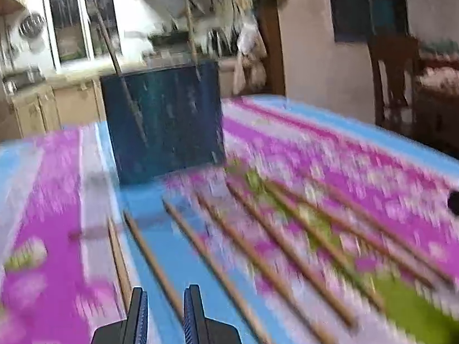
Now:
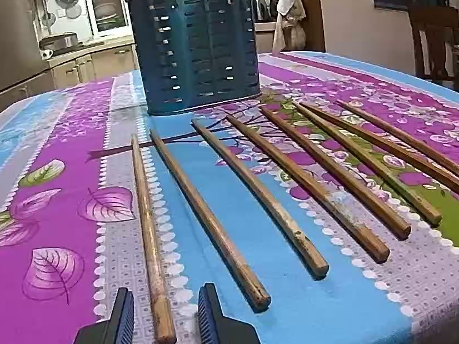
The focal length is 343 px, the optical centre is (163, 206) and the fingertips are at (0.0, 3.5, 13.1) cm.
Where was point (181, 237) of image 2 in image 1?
[164, 339]
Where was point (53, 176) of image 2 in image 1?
[37, 263]
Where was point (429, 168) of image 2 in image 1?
[382, 249]
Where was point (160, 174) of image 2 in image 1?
[140, 269]
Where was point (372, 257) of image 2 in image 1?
out of view
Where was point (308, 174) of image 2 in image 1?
[272, 267]
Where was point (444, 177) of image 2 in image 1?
[395, 258]
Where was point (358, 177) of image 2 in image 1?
[316, 268]
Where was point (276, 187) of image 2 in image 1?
[244, 282]
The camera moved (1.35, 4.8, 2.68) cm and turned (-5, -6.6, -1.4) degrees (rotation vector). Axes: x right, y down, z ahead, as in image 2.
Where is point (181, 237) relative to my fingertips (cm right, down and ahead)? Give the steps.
Same point in image 1: (164, 339)
Lens distortion: too large to triangulate
Estimated depth ≈ 17.7 cm
Right of the camera = (x - centre x) * depth / focal length = (181 - 163) * 17.7 / 343 = 0.9 cm
Down from the camera = (y - centre y) * depth / focal length = (237 - 206) * 17.7 / 343 = 1.6 cm
From the fingertips = (right, down, depth) - fingertips = (0.9, 1.6, 17.7) - (0.0, 3.5, 13.1) = (0.9, -1.9, 4.6) cm
Is that point where the fingertips would close? no
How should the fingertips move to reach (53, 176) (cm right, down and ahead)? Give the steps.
Same point in image 1: (37, 263)
Lens distortion: too large to triangulate
Estimated depth ≈ 28.3 cm
Right of the camera ≈ -9.5 cm
Down from the camera ≈ -2.6 cm
From the fingertips = (right, down, depth) - fingertips = (-9.5, -2.6, 28.3) - (0.0, 3.5, 13.1) = (-9.5, -6.1, 15.2) cm
Is that point where the fingertips would close? no
